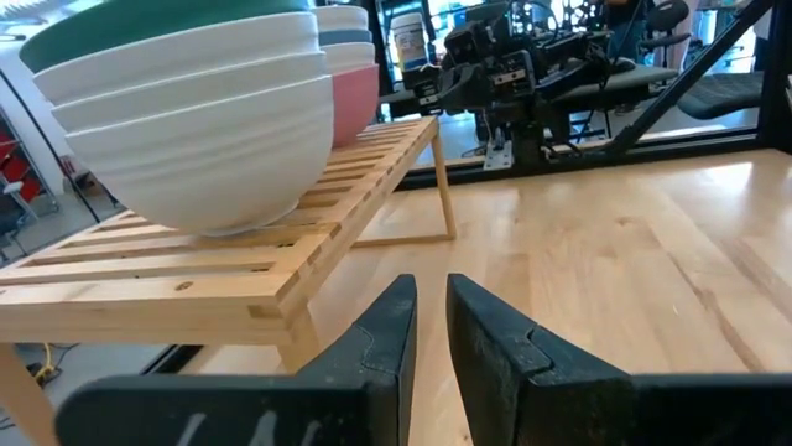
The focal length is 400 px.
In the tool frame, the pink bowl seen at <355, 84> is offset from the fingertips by 5.5 cm left, 5.2 cm up and 33.0 cm forward.
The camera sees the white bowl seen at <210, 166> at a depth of 18.7 cm.
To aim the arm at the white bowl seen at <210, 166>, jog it 9.8 cm left and 1.8 cm up.
